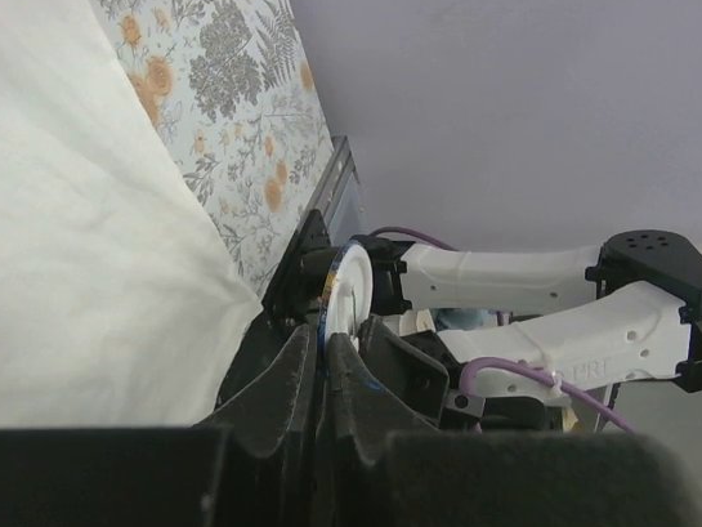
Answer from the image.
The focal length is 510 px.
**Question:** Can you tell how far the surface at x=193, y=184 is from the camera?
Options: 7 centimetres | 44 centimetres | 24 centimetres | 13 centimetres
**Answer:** 44 centimetres

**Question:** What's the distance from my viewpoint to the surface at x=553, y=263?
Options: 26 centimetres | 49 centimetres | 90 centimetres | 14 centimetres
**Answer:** 49 centimetres

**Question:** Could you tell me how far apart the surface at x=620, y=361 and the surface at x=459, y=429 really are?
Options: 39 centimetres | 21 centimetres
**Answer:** 21 centimetres

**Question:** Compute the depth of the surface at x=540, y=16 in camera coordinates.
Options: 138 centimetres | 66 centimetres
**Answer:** 66 centimetres

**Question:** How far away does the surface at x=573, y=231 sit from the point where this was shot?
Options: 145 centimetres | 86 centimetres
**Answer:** 86 centimetres

